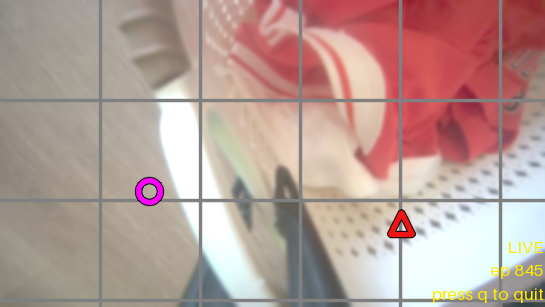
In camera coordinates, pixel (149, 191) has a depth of 0.251 meters.
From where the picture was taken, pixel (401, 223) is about 0.157 meters away.
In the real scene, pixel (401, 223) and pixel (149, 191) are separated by 0.260 meters, point to point.
